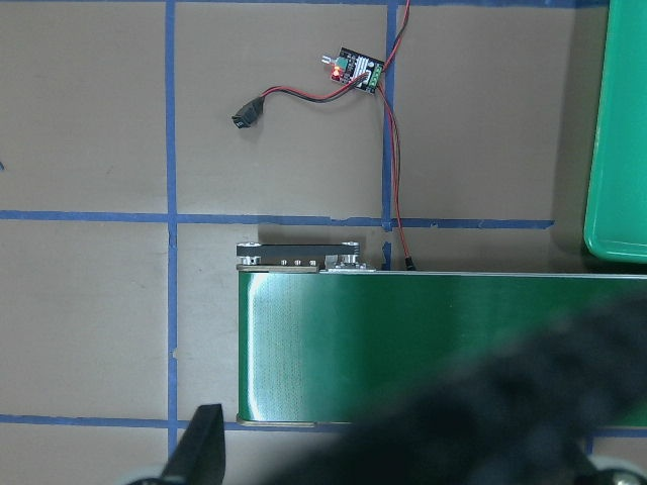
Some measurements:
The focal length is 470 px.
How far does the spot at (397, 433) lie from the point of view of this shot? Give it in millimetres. 216mm.
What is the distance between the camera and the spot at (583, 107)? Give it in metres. 0.509m.
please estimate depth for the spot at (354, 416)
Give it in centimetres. 46.2cm.
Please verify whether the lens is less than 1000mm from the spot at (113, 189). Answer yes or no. Yes.
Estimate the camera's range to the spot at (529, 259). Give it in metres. 0.522m.
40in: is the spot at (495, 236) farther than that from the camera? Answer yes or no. No.
